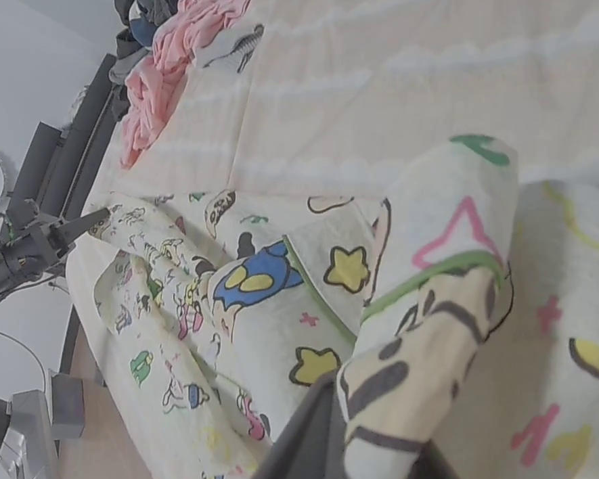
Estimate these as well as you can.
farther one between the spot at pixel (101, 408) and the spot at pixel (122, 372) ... spot at pixel (101, 408)
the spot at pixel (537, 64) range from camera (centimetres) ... 13
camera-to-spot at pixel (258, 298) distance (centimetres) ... 16
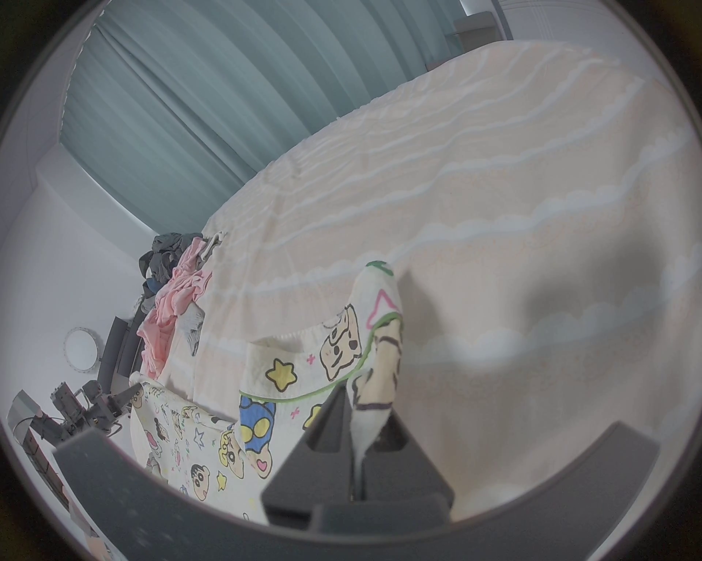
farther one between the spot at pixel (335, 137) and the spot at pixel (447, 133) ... spot at pixel (335, 137)
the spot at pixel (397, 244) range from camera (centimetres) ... 14
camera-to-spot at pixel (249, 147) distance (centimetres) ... 102
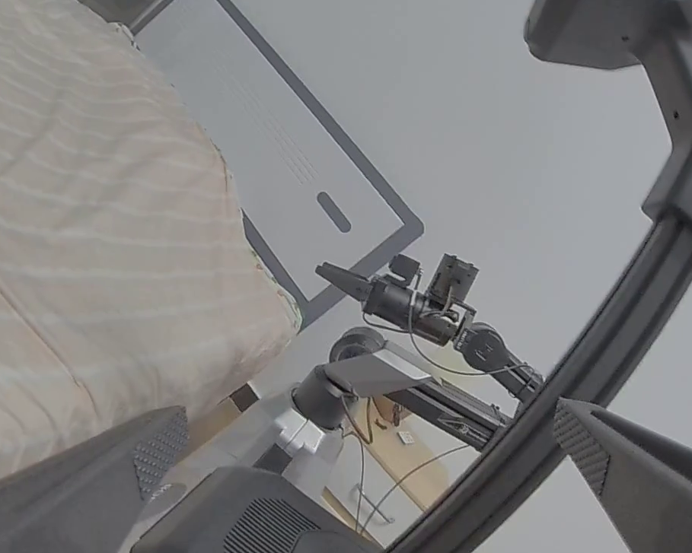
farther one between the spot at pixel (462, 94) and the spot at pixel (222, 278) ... spot at pixel (462, 94)
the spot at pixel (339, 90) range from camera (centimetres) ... 122
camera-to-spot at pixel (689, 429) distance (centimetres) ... 95
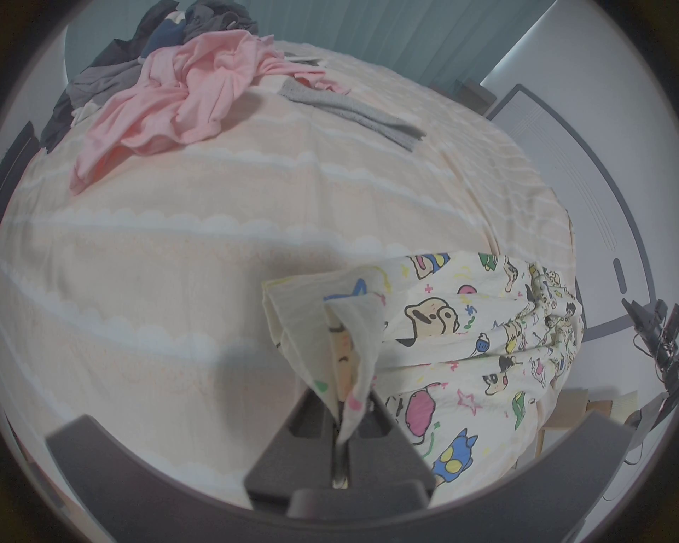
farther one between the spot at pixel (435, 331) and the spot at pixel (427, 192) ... spot at pixel (427, 192)
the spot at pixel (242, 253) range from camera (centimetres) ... 11
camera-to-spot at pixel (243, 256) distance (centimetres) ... 11
